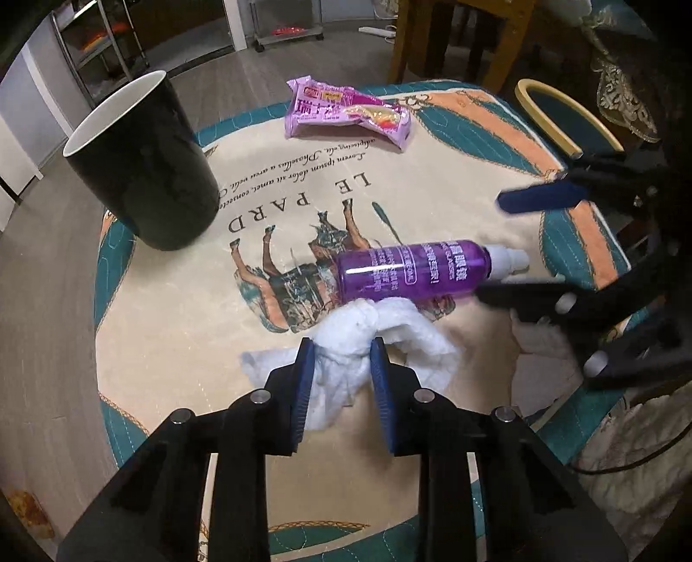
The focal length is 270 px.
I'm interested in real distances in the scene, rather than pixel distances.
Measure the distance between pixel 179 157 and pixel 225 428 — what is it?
15.0cm

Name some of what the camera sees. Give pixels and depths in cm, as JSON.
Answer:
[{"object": "purple bottle", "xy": [413, 270], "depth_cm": 13.4}]

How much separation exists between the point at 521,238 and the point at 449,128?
0.138 metres

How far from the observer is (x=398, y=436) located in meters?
0.065

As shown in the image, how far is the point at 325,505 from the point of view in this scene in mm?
111

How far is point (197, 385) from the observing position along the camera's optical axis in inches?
5.34

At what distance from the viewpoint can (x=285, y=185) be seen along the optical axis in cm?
19.5

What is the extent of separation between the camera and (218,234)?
0.179 meters

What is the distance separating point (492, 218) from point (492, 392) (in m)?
0.131

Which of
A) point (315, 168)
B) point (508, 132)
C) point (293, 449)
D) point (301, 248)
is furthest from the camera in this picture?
point (508, 132)

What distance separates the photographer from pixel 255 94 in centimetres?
67.6

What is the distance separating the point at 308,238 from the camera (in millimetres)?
175

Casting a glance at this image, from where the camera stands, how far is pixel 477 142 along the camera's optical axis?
8.61 inches

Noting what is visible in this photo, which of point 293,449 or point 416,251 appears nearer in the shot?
point 293,449

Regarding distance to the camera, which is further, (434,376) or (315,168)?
(315,168)

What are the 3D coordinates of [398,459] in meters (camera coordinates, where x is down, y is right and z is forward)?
(0.097, 0.030, 0.120)

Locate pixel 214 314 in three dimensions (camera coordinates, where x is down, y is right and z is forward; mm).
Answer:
(20, -81, 154)

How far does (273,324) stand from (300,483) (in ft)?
0.315
